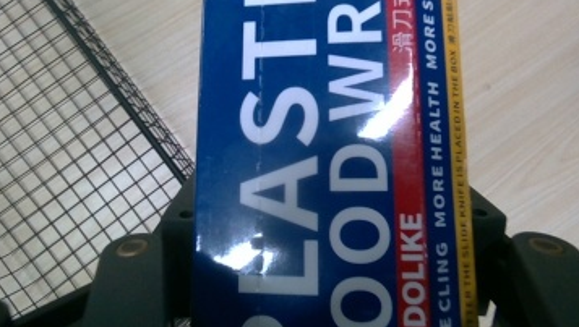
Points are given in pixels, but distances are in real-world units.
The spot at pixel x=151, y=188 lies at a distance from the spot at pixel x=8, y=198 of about 0.100 m.
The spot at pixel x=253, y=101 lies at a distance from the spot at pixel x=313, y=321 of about 0.045 m.
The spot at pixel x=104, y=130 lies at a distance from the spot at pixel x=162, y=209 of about 0.071 m.
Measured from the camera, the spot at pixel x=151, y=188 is 0.254 m away.
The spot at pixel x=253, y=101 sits 0.073 m from the camera.
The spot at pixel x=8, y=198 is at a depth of 0.245 m.
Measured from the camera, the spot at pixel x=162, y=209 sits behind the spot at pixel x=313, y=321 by 0.187 m.
